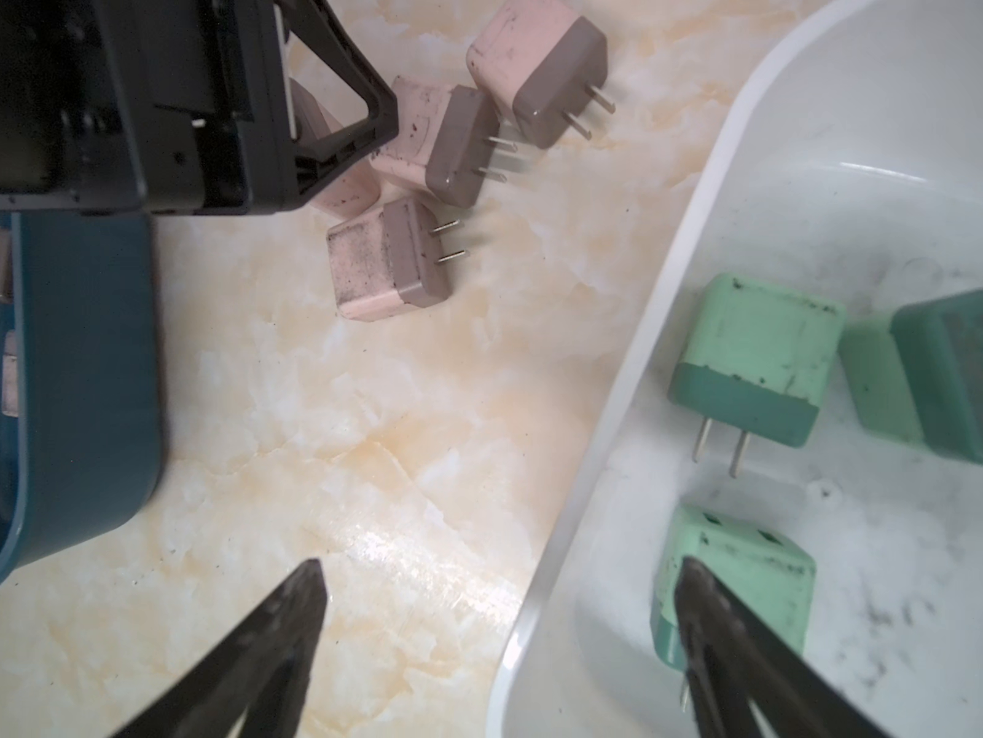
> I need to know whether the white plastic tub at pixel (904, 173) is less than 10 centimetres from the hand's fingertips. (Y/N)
N
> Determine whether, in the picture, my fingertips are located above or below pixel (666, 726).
above
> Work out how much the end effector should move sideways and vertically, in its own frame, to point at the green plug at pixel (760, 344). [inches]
right 3.3 inches; up 1.3 inches
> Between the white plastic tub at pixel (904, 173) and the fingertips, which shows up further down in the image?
the fingertips
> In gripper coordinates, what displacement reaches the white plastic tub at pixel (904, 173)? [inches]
right 5.8 inches; up 3.1 inches; forward 4.1 inches
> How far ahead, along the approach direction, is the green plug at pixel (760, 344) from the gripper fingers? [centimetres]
6.1 centimetres
